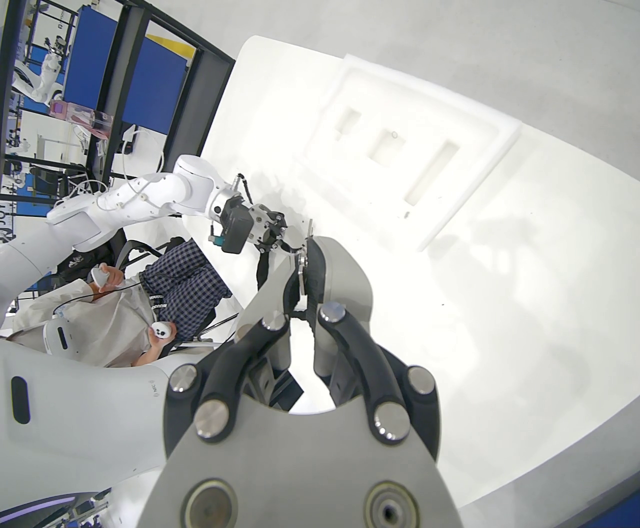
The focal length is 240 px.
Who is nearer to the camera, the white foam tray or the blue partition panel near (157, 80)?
The white foam tray is in front.
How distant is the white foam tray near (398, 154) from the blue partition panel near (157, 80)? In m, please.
Approximately 2.036 meters.
